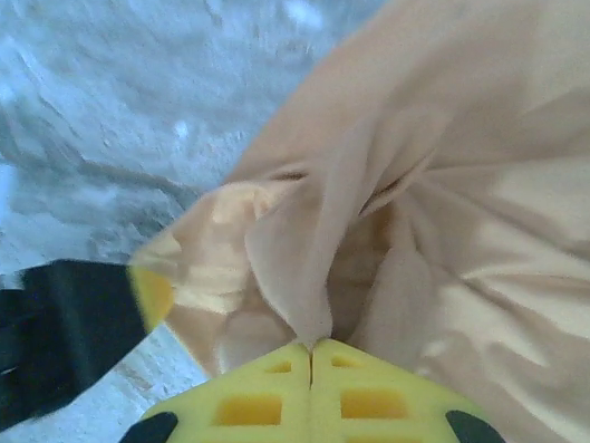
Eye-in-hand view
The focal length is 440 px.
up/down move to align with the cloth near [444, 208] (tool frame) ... Down by 29 millimeters
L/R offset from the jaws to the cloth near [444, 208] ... Right by 72 millimeters
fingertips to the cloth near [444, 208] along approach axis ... 135 millimeters
